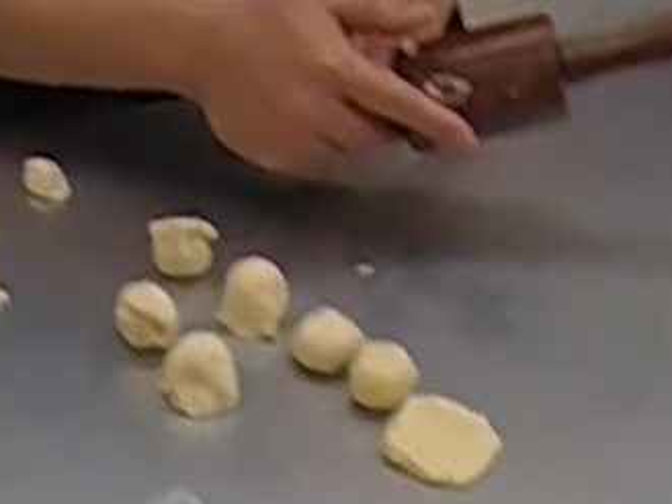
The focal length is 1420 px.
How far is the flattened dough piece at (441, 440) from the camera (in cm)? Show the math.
Edge pixels: (389, 416), (490, 467)
True span ~ 5.2 cm
Span in the image = sqrt((490 - 389)**2 + (467 - 416)**2) = 113 px
Distance from the camera = focal length * true span / span in the image = 1420 * 5.2 / 113 = 65.3 cm
